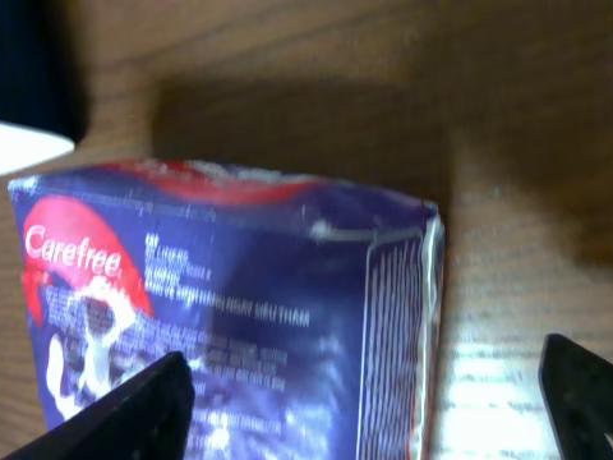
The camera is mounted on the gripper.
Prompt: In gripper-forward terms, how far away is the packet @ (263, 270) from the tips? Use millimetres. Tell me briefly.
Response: The remaining forward travel before the fingers are even with the packet @ (263, 270) is 8 mm.

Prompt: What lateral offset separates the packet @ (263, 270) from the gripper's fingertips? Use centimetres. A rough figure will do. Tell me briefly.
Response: To line the gripper up with the packet @ (263, 270), it needs to move 2 cm left.

